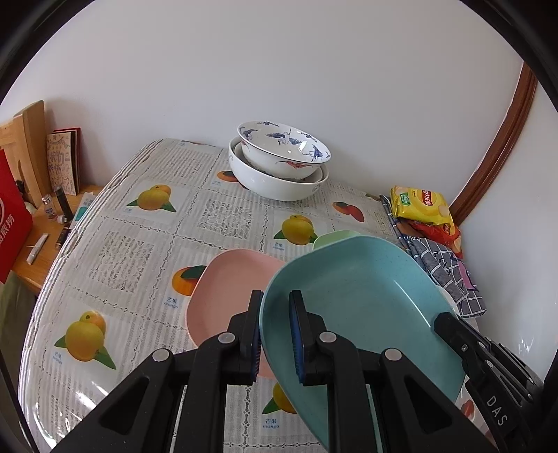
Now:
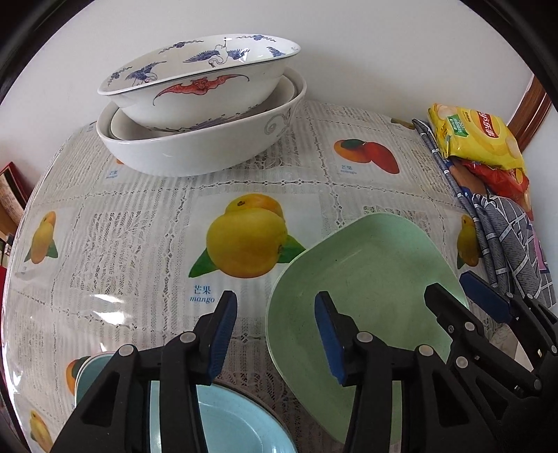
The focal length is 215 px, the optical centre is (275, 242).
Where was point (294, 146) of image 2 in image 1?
[313, 200]
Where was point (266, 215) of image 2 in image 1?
[306, 223]
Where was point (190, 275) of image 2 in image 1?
[274, 238]
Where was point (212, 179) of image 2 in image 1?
[278, 204]
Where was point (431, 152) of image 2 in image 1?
[387, 214]
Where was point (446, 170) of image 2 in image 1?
[394, 224]
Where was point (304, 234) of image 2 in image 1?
[319, 235]
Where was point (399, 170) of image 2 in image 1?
[364, 221]
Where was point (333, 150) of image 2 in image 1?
[332, 205]
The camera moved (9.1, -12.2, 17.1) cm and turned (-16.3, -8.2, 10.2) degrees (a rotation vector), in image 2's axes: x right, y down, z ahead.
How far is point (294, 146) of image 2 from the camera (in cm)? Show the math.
In image 1: (313, 200)
Lens distortion: too large to triangulate
Depth ≈ 20.3 cm
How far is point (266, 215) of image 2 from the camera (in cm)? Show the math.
In image 1: (306, 223)
Lens distortion: small
With the camera's turn undone = (306, 223) rotated by (16.3, 8.2, -10.2) degrees = (332, 148)
Disparity in y = 148 − 215 = -67 px
Pixels from centre = 148 − 242 = -94 px
Depth = (focal length × move down − pixels from centre × move ahead) ÷ disparity = (215 × (-12.2) − (-94) × 17.1) ÷ (-67) = (-2623 − (-1607.4)) ÷ (-67) = -1015.6 ÷ (-67) = 15.2 cm
